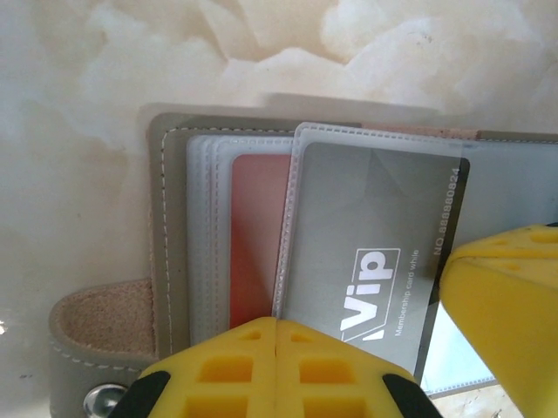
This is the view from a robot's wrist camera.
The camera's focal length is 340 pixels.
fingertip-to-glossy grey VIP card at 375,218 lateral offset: Right 0.028 metres.
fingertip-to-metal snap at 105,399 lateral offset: Left 0.044 metres.
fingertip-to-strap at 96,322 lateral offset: Left 0.045 metres.
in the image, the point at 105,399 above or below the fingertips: Below.
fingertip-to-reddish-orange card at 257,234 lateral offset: Left 0.005 metres.
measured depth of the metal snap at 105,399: 0.087 metres.
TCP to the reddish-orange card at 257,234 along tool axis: 0.005 metres.
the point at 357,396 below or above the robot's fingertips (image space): Below.
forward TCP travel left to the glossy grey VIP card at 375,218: 0.016 metres.
